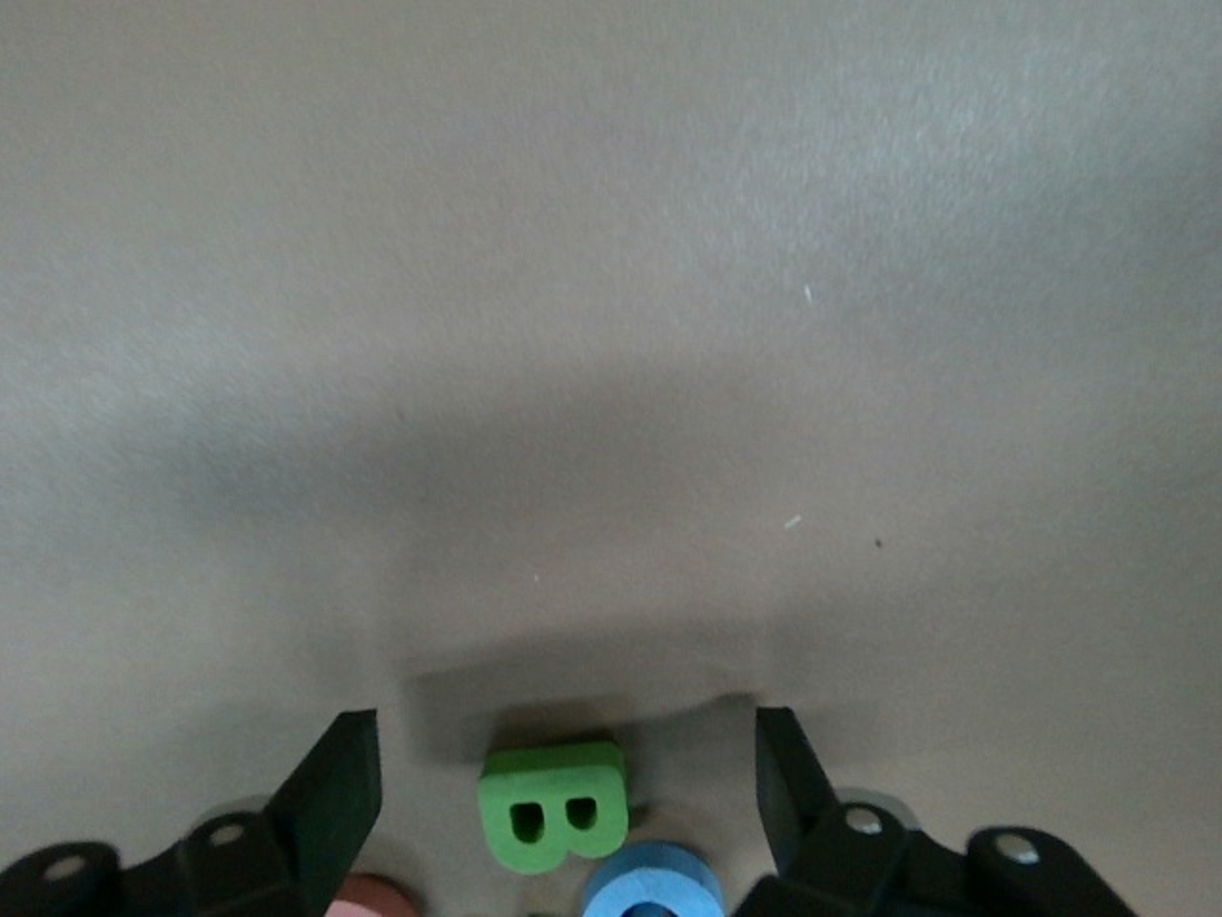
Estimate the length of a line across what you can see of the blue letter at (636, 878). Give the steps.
Actual size ≈ 2.8 cm
Edge pixels: (590, 878), (716, 878)
Size in pixels = 716 - 590 = 126 px
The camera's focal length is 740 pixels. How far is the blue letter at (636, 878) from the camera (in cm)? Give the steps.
Distance from the camera = focal length × actual size / size in pixels = 740 × 2.8 / 126 = 16.4 cm
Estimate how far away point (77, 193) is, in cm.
14.3
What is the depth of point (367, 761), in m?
0.145
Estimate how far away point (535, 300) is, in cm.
14.4
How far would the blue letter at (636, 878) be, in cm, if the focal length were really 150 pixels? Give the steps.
Distance from the camera = focal length × actual size / size in pixels = 150 × 2.8 / 126 = 3.3 cm
